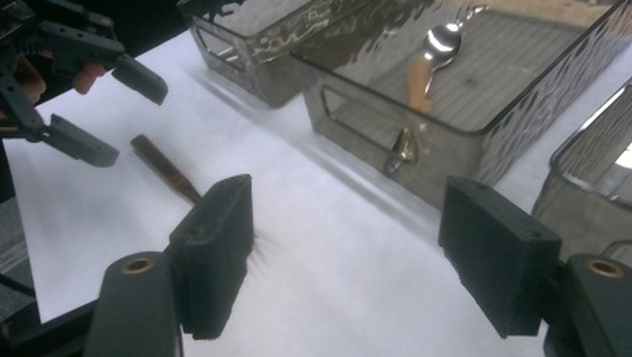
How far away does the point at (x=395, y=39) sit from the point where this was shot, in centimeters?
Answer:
31.7 cm
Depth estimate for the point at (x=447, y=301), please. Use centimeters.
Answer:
18.7 cm
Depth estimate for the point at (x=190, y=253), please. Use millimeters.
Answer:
65 mm
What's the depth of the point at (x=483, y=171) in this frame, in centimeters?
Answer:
19.2 cm
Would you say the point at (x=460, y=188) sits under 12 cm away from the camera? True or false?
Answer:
true
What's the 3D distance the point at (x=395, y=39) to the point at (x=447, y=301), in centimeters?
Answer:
23.9 cm
